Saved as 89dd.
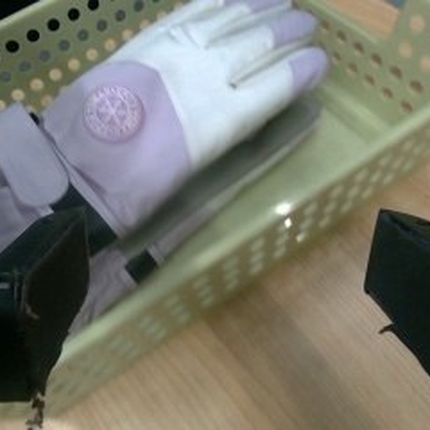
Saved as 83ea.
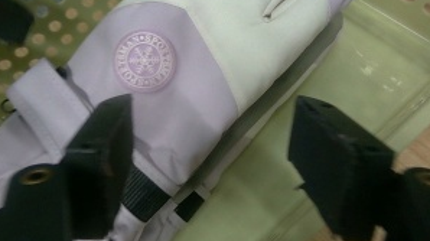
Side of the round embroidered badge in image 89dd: left.
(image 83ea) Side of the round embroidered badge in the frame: left.
